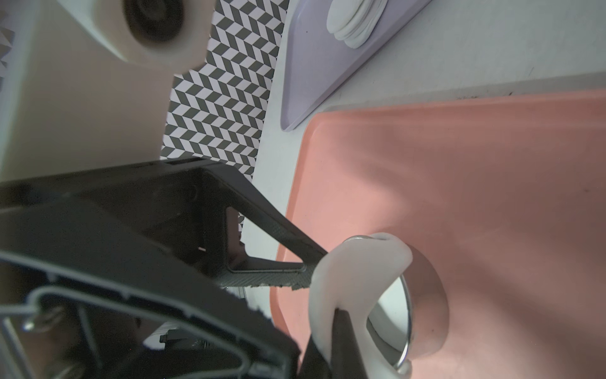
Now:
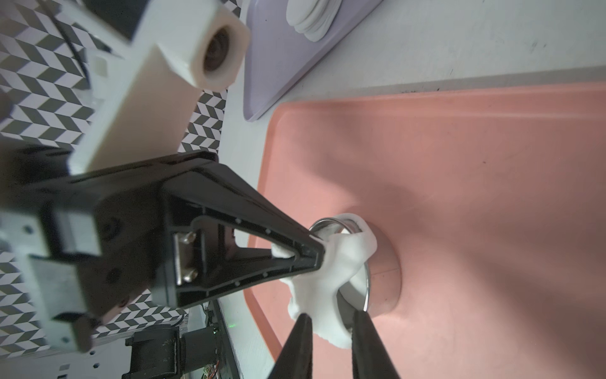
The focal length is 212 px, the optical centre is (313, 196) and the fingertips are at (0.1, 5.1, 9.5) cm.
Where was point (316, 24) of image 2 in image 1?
[357, 29]
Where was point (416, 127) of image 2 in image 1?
[479, 141]
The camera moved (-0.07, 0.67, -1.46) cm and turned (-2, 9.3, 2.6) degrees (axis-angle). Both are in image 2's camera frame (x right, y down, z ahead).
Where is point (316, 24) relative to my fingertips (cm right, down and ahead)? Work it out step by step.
Same point in image 1: (357, 29)
Lens distortion: small
Corrected for the turn = (357, 29) rotated by (2, -9.3, -2.6) degrees = (315, 19)
Disparity in y = 19 - 24 = -5 px, too small to triangulate
Estimated depth ≈ 21.4 cm
Right of the camera ≈ 0.3 cm
Down from the camera ≈ -16.2 cm
From the fingertips = (right, down, depth) - fingertips = (0.3, -16.2, 21.4) - (0.1, 5.1, 9.5) = (0.2, -21.3, 11.9) cm
Is that point where the fingertips would close? no
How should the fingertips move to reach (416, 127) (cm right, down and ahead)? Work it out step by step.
Same point in image 1: (479, 141)
Lens distortion: small
Corrected for the turn = (479, 141) rotated by (2, -9.3, -2.6) degrees = (428, 133)
Disparity in x = 428 - 416 = 12 px
Pixels from centre = 428 - 313 = 115 px
Depth = (focal length × move right - pixels from centre × move ahead) / disparity = (212 × (-0.07) - 115 × (-1.46)) / 12 = (-14.84 - (-167.9)) / 12 = 153.06 / 12 = 12.8 cm
Right of the camera ≈ 6.2 cm
Down from the camera ≈ -3.9 cm
From the fingertips = (right, down, depth) - fingertips = (6.2, -3.9, 12.8) - (0.1, 5.1, 9.5) = (6.1, -9.0, 3.3) cm
Is that point where the fingertips would close? no
